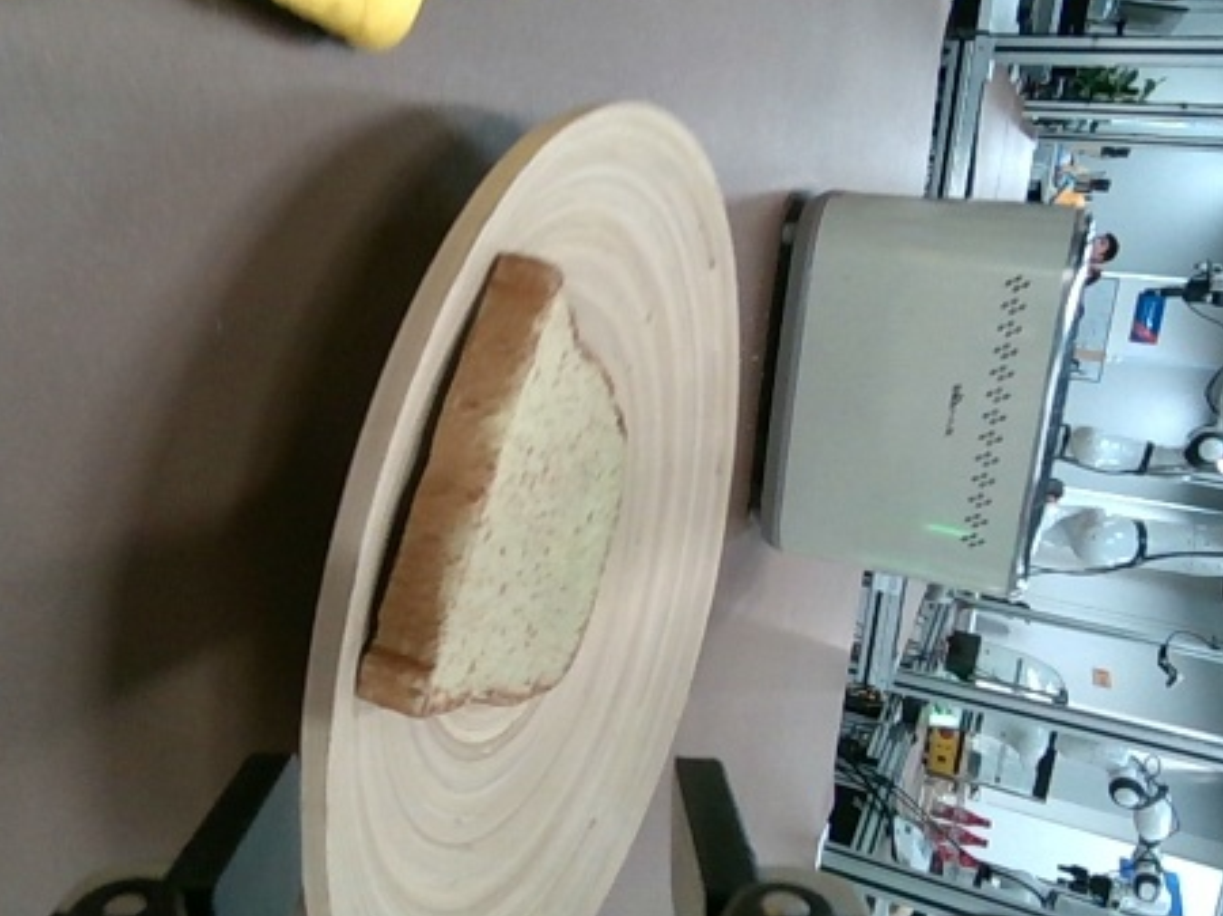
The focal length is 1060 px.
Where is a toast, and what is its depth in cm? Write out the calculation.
Pixel: (515, 509)
Opposite edges: (455, 707), (572, 313)
Apparent span = √((572 - 455)² + (707 - 313)²) = 411 px
True span ≈ 10.8 cm
Depth = focal length · true span / apparent span = 1060 · 10.8 / 411 = 27.9 cm
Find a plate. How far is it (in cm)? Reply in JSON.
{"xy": [566, 819], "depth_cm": 39.9}
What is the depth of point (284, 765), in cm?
16.1
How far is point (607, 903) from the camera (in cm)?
57.4
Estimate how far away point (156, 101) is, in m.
0.206
